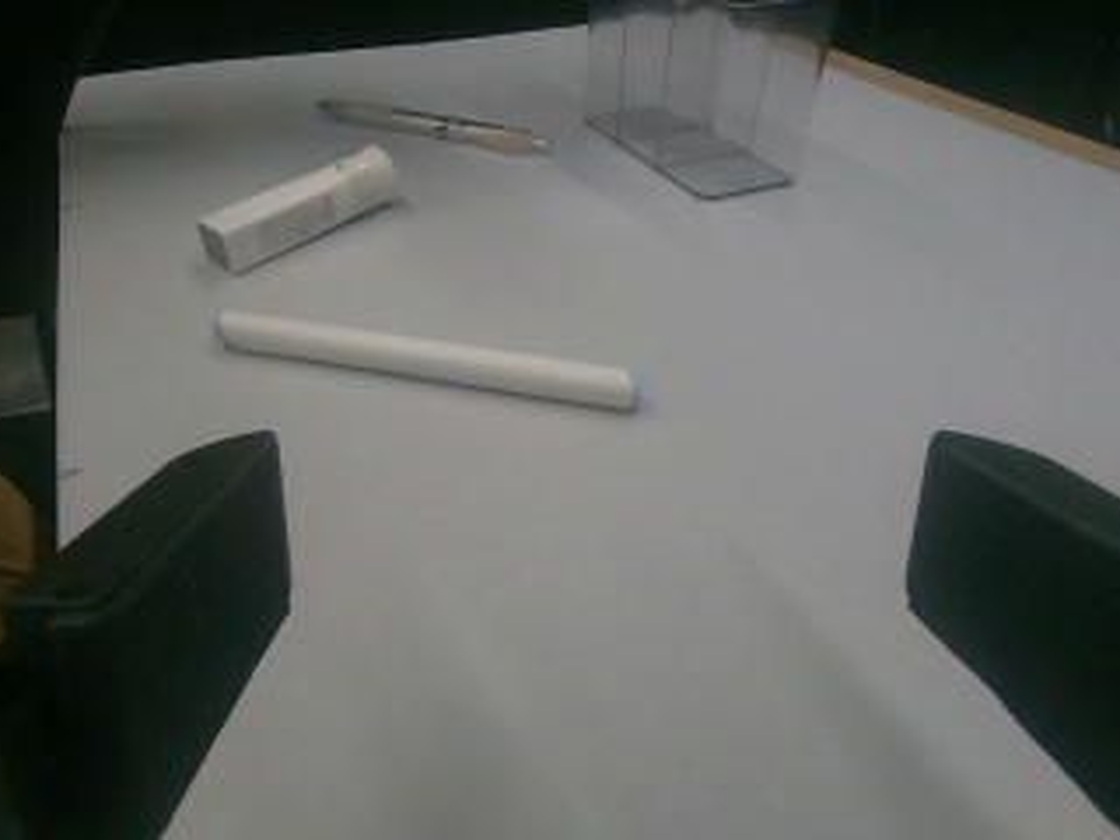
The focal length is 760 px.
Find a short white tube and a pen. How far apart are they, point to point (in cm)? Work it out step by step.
Short white tube: pixel (295, 208), depth ≈ 31.5 cm
Pen: pixel (432, 120), depth ≈ 42.4 cm
Gap across the image ≈ 9.1 cm
Depth gap = 42.4 - 31.5 = 10.9 cm
Straight-line distance = √(gap across the image² + depth gap²) = √(9.1² + 10.9²) = 14.2 cm
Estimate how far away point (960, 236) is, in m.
0.344
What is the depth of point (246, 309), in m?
0.287
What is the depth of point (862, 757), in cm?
15.8
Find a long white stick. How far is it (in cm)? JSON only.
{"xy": [425, 362], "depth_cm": 24.9}
